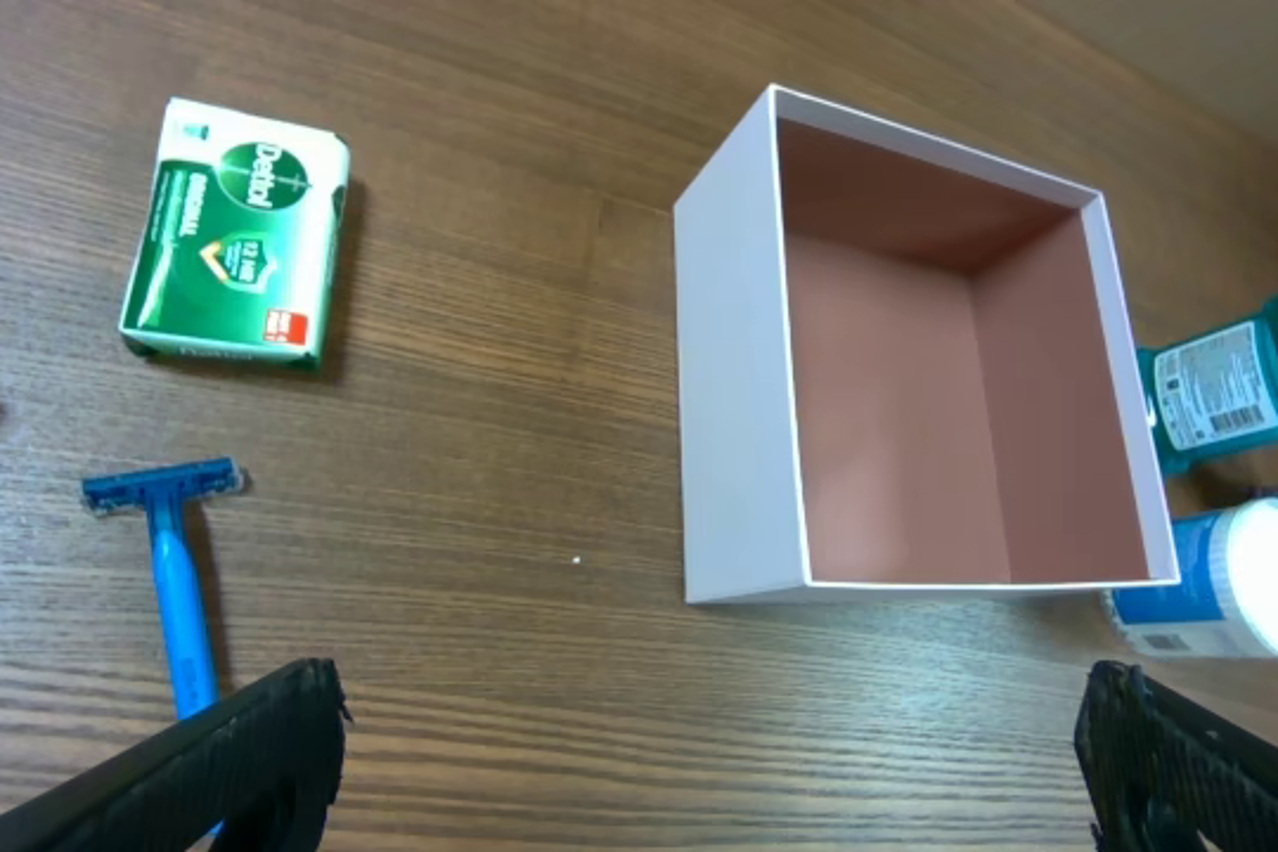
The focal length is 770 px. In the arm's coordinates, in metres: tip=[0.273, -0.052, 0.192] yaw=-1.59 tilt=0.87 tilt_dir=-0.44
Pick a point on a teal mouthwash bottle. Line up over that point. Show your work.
Teal mouthwash bottle: pixel (1262, 382)
Spot straight below the gripper: (459, 682)
Gap right in the image ≈ 0.367 m
Gap up in the image ≈ 0.148 m
Image right, in the arm's axes = (cos(yaw), sin(yaw)) = (cos(-1.59), sin(-1.59)) = (-0.019, -1.000)
Image up, in the arm's axes = (-sin(yaw), cos(yaw)) = (1.000, -0.019)
Move = gap right × image right + gap up × image up = 0.367 × (-0.019, -1.000) + 0.148 × (1.000, -0.019) = (0.141, -0.370) m
Target = tip + move = (0.273, -0.052) + (0.141, -0.370) = (0.414, -0.422) m
Length of the move = √(0.141² + (-0.370)²) = 0.396 m
Already lined up (within 0.02 m)? 0.396 ≥ 0.02, so no
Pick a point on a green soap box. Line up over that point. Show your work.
Green soap box: pixel (230, 280)
Spot straight below the gripper: (459, 682)
Gap right in the image ≈ -0.090 m
Gap up in the image ≈ 0.125 m
Image right, in the arm's axes = (cos(yaw), sin(yaw)) = (cos(-1.59), sin(-1.59)) = (-0.019, -1.000)
Image up, in the arm's axes = (-sin(yaw), cos(yaw)) = (1.000, -0.019)
Move = gap right × image right + gap up × image up = -0.090 × (-0.019, -1.000) + 0.125 × (1.000, -0.019) = (0.127, 0.088) m
Target = tip + move = (0.273, -0.052) + (0.127, 0.088) = (0.400, 0.036) m
Length of the move = √(0.127² + 0.088²) = 0.155 m
Already lined up (within 0.02 m)? 0.155 ≥ 0.02, so no
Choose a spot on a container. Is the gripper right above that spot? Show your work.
Container: pixel (1250, 604)
Spot straight below the gripper: (459, 682)
Gap right in the image ≈ 0.347 m
Gap up in the image ≈ 0.037 m
Image right, in the arm's axes = (cos(yaw), sin(yaw)) = (cos(-1.59), sin(-1.59)) = (-0.019, -1.000)
Image up, in the arm's axes = (-sin(yaw), cos(yaw)) = (1.000, -0.019)
Move = gap right × image right + gap up × image up = 0.347 × (-0.019, -1.000) + 0.037 × (1.000, -0.019) = (0.030, -0.348) m
Target = tip + move = (0.273, -0.052) + (0.030, -0.348) = (0.303, -0.400) m
Length of the move = √(0.030² + (-0.348)²) = 0.349 m
Lined up (within 0.02 m)? 0.349 ≥ 0.02, so no
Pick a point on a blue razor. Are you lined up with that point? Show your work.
Blue razor: pixel (157, 488)
Spot straight below the gripper: (459, 682)
Gap right in the image ≈ -0.100 m
Gap up in the image ≈ 0.057 m
Image right, in the arm's axes = (cos(yaw), sin(yaw)) = (cos(-1.59), sin(-1.59)) = (-0.019, -1.000)
Image up, in the arm's axes = (-sin(yaw), cos(yaw)) = (1.000, -0.019)
Move = gap right × image right + gap up × image up = -0.100 × (-0.019, -1.000) + 0.057 × (1.000, -0.019) = (0.059, 0.099) m
Target = tip + move = (0.273, -0.052) + (0.059, 0.099) = (0.332, 0.047) m
Length of the move = √(0.059² + 0.099²) = 0.115 m
Lined up (within 0.02 m)? 0.115 ≥ 0.02, so no
